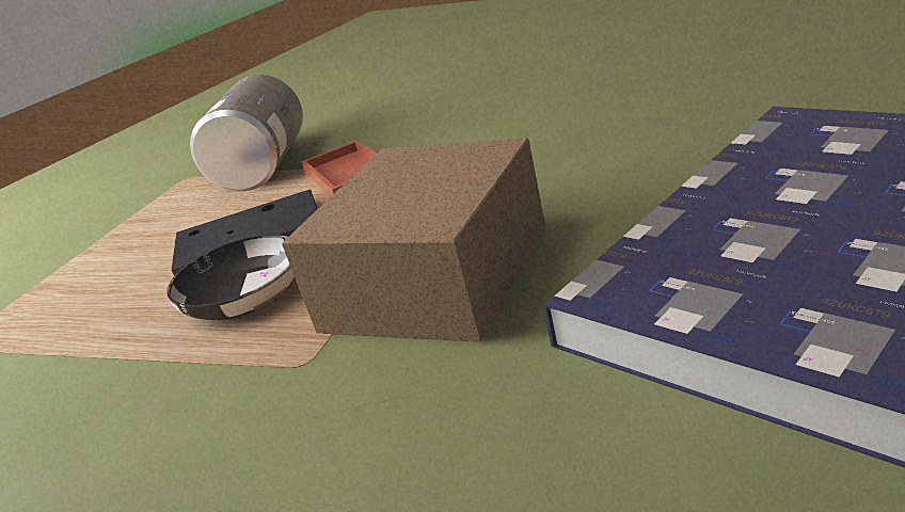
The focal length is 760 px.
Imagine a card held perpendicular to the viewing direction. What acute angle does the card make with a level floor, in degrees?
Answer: 62°
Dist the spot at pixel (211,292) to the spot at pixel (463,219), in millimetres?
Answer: 212 millimetres
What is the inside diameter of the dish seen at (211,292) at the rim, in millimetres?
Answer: 82 millimetres
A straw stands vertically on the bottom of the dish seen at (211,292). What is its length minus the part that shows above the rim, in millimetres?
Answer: 18 millimetres
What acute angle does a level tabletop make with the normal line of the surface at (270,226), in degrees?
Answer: 90°
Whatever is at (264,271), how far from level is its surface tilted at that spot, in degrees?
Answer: 1°
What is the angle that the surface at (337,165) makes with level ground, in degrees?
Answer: 0°
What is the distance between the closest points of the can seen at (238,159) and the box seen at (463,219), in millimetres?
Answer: 176 millimetres
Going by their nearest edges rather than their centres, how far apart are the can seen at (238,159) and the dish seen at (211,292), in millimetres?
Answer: 137 millimetres
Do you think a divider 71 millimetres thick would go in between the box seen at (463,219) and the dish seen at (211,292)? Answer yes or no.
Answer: no
